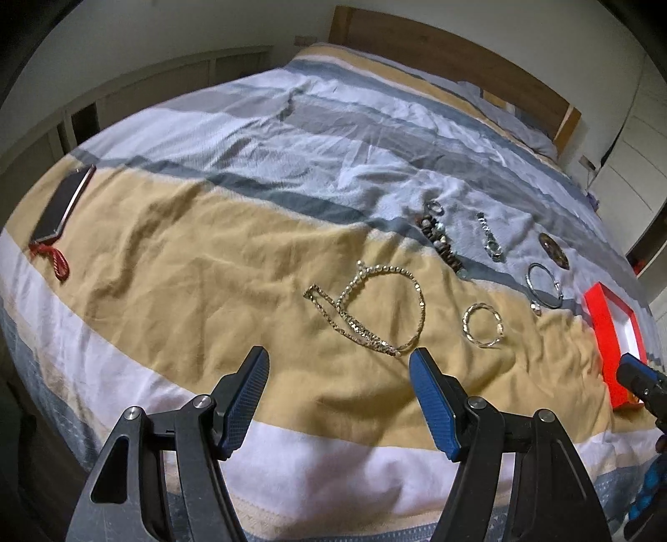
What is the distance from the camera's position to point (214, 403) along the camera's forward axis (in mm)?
71

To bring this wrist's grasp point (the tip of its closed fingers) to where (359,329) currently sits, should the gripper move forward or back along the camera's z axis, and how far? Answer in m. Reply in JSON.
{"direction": "forward", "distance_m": 0.045}

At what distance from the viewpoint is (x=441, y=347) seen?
176 millimetres

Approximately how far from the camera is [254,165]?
25.8 centimetres

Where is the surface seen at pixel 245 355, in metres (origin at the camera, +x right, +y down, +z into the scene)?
(-0.061, 0.046, 0.155)

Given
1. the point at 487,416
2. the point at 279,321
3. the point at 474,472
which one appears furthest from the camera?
the point at 279,321

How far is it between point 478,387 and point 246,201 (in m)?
0.26

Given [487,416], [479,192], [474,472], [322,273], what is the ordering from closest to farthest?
1. [474,472]
2. [487,416]
3. [322,273]
4. [479,192]

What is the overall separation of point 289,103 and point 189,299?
46.3 centimetres

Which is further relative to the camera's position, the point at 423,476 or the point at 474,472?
the point at 423,476

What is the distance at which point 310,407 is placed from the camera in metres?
0.14

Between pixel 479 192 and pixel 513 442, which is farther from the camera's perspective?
pixel 479 192

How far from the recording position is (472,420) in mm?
67

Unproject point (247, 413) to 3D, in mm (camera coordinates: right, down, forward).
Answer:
(-34, 48, 83)

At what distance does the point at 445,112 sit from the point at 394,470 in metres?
1.10

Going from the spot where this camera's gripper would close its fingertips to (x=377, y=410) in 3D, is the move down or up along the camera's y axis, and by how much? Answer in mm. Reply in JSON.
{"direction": "down", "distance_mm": 45}

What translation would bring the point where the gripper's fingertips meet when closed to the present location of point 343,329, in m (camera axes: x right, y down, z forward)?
(0.003, -0.003, 0.044)

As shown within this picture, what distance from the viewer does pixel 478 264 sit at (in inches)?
9.82

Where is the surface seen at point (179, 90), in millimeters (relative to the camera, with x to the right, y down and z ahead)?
(-814, -987, 833)

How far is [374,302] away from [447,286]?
70mm

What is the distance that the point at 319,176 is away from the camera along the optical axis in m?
0.27

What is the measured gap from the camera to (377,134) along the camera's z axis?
1.279ft

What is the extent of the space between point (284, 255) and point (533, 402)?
24.1 cm

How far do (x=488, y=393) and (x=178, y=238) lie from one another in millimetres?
282

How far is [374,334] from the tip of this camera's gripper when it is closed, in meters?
0.05

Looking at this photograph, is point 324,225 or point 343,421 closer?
point 343,421

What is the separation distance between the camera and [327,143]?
1.088 ft
